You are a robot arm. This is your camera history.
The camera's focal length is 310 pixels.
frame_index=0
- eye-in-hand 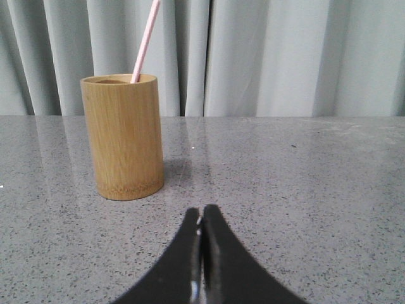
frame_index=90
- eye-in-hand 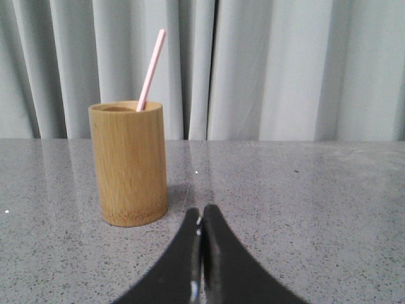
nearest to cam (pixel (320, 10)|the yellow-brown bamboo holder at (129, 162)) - The yellow-brown bamboo holder at (129, 162)
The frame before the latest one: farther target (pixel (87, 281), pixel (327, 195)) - Pixel (327, 195)
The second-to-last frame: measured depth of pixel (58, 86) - 71 cm
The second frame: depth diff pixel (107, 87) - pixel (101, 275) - 41 cm
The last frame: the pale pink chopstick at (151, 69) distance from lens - 39 cm
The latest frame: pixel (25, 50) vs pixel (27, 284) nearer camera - Pixel (27, 284)
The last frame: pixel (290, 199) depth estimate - 41 cm
